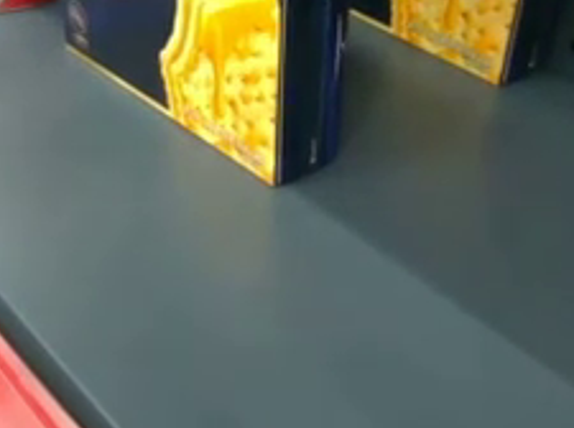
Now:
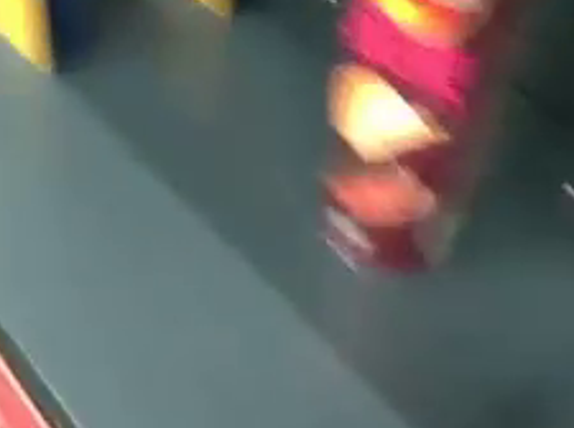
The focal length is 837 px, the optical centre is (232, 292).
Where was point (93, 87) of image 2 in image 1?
[342, 199]
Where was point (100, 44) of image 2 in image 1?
[343, 134]
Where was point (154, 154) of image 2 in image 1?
[493, 296]
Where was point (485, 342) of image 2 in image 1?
out of view
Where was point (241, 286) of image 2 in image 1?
out of view
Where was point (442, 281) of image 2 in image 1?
out of view
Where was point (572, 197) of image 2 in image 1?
out of view
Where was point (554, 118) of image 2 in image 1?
out of view
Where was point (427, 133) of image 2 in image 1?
out of view
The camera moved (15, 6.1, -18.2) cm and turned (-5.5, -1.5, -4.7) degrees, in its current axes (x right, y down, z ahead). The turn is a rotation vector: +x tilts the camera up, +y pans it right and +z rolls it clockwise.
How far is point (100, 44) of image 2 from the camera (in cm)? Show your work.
In image 1: (343, 134)
Lens distortion: small
With the camera's turn undone = (343, 134) rotated by (5.5, 1.5, 4.7) degrees = (384, 59)
Shift in x = 384 - 100 = 284 px
Pixels from centre = 384 - 232 = 152 px
Depth = (focal length * move right - pixels from centre * move ahead) / shift = (837 * 15 - 152 * (-18.2)) / 284 = (12555 - (-2766.4)) / 284 = 15321.4 / 284 = 53.9 cm
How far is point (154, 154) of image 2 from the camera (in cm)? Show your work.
In image 1: (493, 296)
Lens distortion: small
With the camera's turn undone = (493, 296) rotated by (5.5, 1.5, 4.7) degrees = (520, 238)
Shift in x = 520 - 154 = 366 px
Pixels from centre = 520 - 232 = 288 px
Depth = (focal length * move right - pixels from centre * move ahead) / shift = (837 * 15 - 288 * (-18.2)) / 366 = (12555 - (-5241.6)) / 366 = 17796.6 / 366 = 48.6 cm
